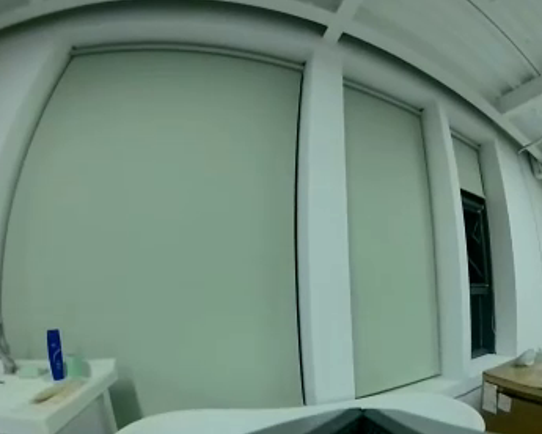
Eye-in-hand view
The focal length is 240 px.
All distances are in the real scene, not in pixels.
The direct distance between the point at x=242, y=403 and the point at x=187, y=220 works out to 0.85 meters.
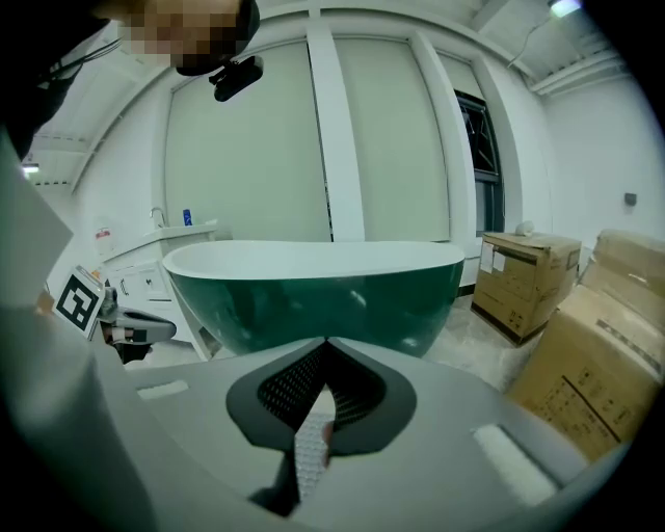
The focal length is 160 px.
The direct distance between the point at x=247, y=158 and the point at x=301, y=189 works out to 0.50 meters.
